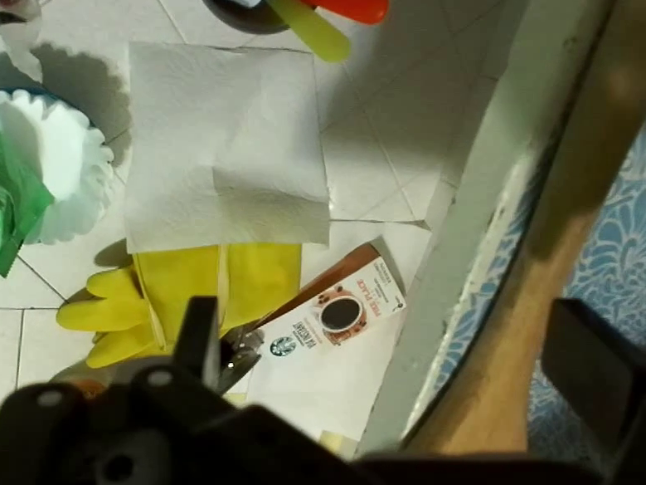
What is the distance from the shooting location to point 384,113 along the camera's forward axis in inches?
23.20

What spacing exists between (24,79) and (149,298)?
201 millimetres

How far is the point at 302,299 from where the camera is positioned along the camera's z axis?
62.8 centimetres

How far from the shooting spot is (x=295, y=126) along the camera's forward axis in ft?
1.81

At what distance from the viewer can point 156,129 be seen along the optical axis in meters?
0.47

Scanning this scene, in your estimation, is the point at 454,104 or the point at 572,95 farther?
the point at 454,104

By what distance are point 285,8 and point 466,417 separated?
29.7cm

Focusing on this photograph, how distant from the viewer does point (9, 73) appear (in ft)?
1.41

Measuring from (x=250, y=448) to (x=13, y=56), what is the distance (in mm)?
258

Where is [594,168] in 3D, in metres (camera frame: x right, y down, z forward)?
(0.076, -0.021, 0.182)

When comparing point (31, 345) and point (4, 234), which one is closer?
point (4, 234)

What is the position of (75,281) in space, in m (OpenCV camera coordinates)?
(-0.222, 0.035, 0.526)

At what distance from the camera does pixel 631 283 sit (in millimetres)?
238

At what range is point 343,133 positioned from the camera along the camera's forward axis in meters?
0.58

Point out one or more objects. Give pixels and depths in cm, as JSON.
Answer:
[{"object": "wooden spoon", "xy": [506, 369], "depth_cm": 20.5}, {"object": "paper towel", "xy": [228, 144], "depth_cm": 52.7}]

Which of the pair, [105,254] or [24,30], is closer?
[24,30]

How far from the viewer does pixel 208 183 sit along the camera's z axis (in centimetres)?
52.4

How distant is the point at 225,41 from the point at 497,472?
456 millimetres
